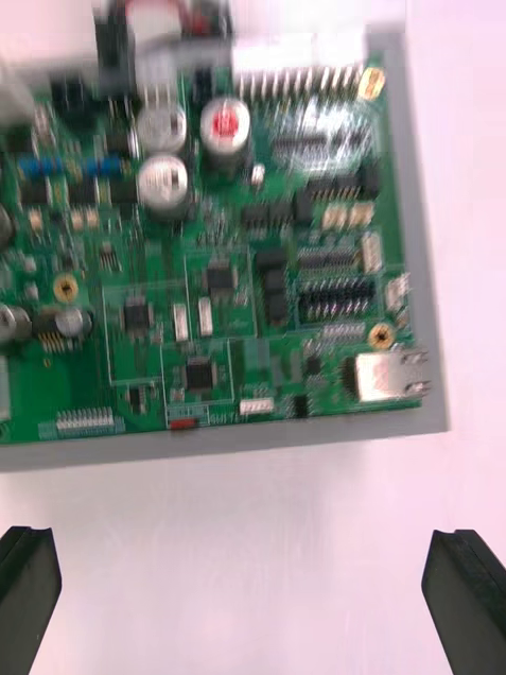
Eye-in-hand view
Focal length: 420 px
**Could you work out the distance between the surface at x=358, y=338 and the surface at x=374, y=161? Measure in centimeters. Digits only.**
6.7

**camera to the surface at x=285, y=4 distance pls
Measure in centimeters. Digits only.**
32.2

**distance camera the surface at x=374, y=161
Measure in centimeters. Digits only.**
15.8

